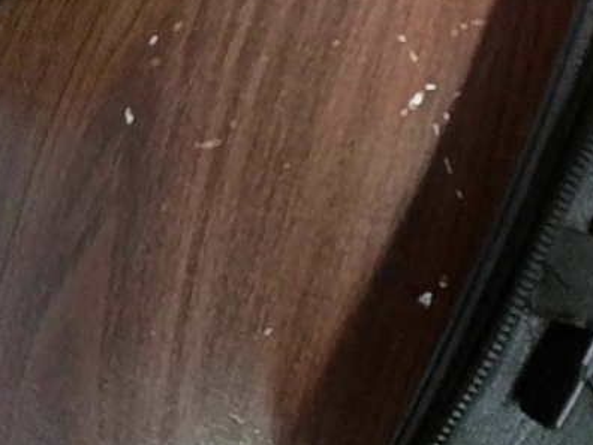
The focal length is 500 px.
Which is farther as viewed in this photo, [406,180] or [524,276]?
[406,180]

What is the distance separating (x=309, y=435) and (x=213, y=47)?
4.07 inches

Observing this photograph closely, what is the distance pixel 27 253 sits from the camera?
13.2cm

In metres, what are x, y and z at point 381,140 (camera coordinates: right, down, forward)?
(0.021, -0.020, 0.121)

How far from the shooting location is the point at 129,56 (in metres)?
0.130

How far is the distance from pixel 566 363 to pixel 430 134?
0.063 metres

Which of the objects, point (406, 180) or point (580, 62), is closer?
point (580, 62)

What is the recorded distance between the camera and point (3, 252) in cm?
13.3

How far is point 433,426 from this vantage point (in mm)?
92

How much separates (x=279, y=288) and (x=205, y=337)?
2.3 cm

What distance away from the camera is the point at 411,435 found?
9.4 centimetres

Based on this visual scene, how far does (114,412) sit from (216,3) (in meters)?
0.114

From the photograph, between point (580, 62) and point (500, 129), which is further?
point (500, 129)

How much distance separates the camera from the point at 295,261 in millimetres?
123

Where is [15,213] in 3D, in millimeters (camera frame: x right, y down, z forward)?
(-83, -3, 133)

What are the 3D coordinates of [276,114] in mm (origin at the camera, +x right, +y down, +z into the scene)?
(-5, -27, 125)

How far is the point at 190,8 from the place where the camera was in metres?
0.129

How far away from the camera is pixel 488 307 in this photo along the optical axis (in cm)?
9.5

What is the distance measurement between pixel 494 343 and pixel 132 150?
3.96 inches

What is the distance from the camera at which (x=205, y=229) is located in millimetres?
126

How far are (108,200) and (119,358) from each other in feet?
0.138
